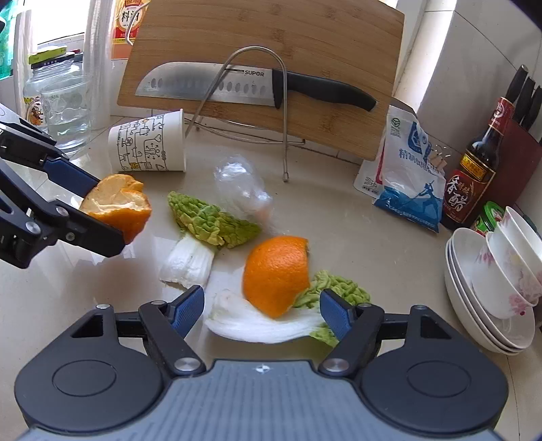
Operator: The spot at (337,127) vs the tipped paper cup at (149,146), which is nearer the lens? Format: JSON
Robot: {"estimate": "tipped paper cup at (149,146)"}
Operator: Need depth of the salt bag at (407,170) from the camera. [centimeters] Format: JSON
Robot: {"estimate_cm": 29.9}
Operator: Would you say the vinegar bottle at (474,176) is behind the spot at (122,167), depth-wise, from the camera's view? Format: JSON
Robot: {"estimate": true}
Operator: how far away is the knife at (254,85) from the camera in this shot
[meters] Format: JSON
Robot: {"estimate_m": 0.259}
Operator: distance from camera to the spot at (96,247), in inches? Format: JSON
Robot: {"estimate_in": 4.7}
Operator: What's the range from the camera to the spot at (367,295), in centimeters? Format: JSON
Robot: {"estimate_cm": 19.8}
